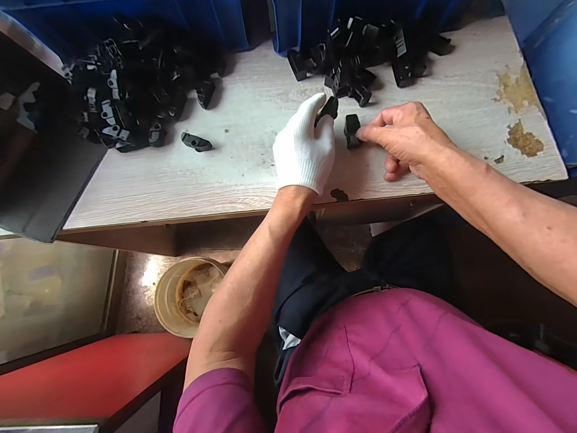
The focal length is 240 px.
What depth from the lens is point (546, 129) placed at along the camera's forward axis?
0.385 m

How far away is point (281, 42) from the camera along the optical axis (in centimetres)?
41.3

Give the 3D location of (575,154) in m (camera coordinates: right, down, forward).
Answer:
(0.744, -0.160, 0.635)

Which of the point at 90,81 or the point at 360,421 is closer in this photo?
the point at 360,421

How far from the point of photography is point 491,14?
436 millimetres

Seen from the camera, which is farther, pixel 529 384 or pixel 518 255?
pixel 518 255

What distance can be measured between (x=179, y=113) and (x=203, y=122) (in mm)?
41

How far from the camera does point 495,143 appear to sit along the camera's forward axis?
0.383 metres

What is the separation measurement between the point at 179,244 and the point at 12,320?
1.797 ft

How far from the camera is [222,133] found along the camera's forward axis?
40.0cm

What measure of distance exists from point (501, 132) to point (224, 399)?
0.527m

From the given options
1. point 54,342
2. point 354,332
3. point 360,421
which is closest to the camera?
point 360,421

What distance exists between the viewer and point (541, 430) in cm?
15.8

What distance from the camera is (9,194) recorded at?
373mm

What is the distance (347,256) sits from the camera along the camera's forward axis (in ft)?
3.584

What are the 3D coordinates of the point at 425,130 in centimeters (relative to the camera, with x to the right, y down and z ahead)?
(16.1, -10.2, 28.9)

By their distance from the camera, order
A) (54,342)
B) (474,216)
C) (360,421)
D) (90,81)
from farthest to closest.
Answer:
(54,342) > (90,81) > (474,216) > (360,421)

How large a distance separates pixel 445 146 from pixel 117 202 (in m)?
0.455

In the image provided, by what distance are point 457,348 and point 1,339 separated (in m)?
1.200

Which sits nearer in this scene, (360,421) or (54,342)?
(360,421)

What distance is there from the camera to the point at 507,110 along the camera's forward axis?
1.289 ft

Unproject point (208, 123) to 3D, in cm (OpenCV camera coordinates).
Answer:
(-13.1, -15.4, 40.5)

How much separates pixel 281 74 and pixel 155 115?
0.717 feet
